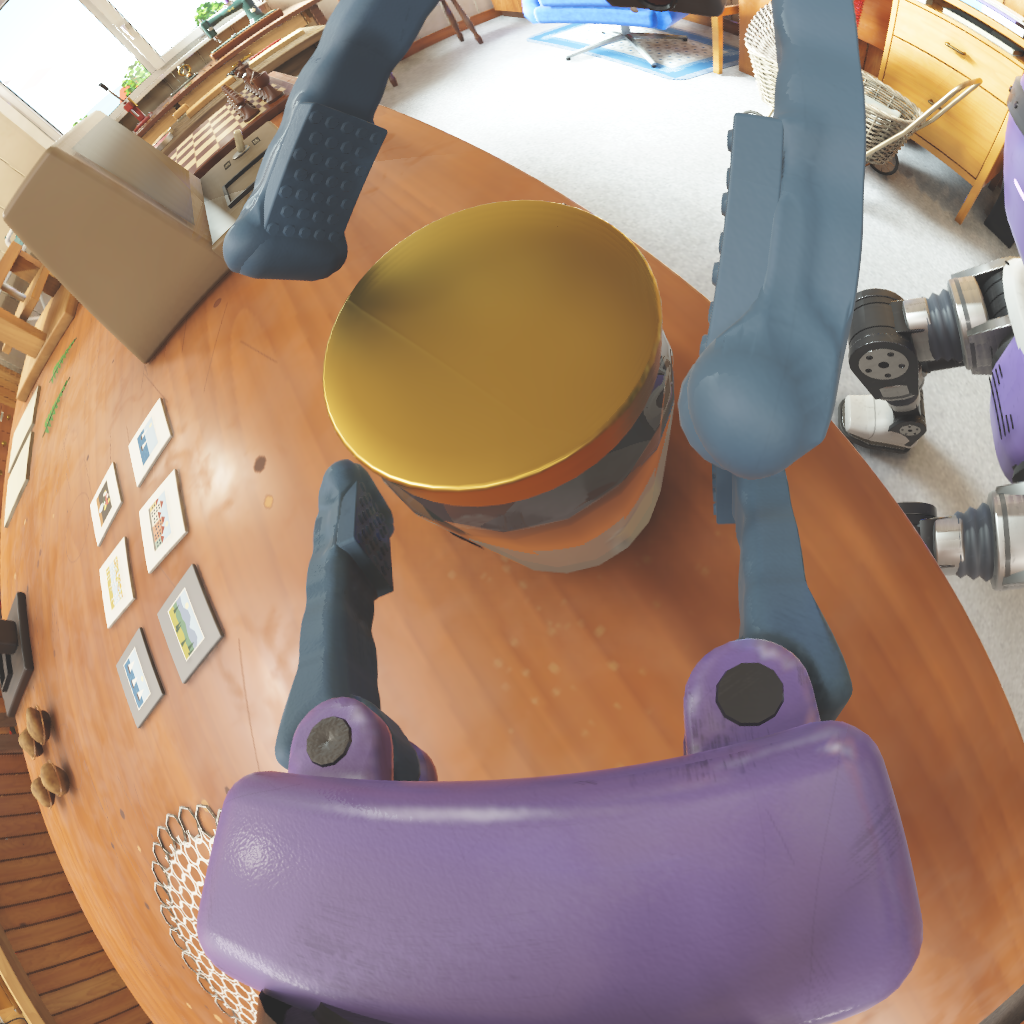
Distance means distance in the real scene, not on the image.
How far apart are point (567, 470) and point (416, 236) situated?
0.064m

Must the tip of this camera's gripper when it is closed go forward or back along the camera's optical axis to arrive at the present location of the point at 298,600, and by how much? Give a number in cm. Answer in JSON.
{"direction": "forward", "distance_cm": 5.7}

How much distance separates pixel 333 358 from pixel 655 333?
62 mm

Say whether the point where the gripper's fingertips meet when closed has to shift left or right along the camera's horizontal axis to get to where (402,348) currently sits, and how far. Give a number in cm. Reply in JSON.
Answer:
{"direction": "left", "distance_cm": 2.7}

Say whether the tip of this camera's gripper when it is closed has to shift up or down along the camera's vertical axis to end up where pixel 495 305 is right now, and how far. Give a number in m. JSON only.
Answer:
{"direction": "up", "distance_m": 0.017}

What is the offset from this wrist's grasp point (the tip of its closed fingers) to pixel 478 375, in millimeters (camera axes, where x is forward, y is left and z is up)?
(-60, 12, 3)

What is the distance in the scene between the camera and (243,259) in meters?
0.073

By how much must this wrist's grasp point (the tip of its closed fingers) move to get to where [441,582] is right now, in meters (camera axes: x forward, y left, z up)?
(0.041, 0.033, -0.047)

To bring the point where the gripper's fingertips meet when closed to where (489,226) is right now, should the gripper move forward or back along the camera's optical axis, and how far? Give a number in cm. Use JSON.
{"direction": "back", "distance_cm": 5.2}

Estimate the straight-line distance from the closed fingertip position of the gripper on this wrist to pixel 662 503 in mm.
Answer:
57

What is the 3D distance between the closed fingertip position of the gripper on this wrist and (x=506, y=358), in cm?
6.1

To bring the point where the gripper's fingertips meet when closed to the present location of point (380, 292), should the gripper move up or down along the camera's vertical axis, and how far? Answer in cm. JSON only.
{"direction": "up", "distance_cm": 2.6}

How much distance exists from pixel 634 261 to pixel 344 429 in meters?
0.061

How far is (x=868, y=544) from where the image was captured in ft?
0.439

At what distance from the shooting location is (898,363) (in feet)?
1.677

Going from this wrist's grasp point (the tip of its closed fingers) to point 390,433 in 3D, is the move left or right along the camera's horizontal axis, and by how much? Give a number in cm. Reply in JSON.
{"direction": "left", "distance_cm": 2.7}

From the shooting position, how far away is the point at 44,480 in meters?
0.336

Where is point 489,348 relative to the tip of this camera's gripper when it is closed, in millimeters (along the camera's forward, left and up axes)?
(-59, 10, 8)

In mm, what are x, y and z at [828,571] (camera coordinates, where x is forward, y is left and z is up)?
(137, -114, -21)

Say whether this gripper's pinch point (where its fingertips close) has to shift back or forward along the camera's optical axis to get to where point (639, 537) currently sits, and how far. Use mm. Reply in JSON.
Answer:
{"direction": "forward", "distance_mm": 25}
